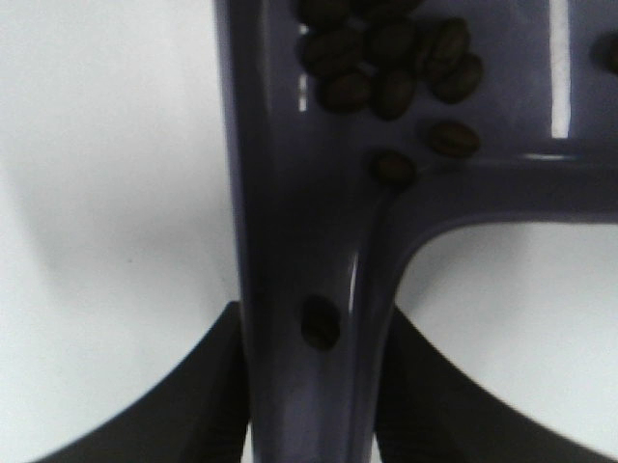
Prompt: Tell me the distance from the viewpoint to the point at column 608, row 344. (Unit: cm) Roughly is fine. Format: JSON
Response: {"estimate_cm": 14}

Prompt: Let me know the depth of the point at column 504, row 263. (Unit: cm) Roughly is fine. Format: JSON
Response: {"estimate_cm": 13}

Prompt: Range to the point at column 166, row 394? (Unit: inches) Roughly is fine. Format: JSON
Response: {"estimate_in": 3}

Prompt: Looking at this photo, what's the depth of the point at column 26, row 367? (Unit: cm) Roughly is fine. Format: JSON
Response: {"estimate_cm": 15}

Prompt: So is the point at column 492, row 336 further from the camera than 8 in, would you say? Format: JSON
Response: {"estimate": false}

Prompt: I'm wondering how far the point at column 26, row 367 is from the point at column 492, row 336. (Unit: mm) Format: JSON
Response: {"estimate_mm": 146}

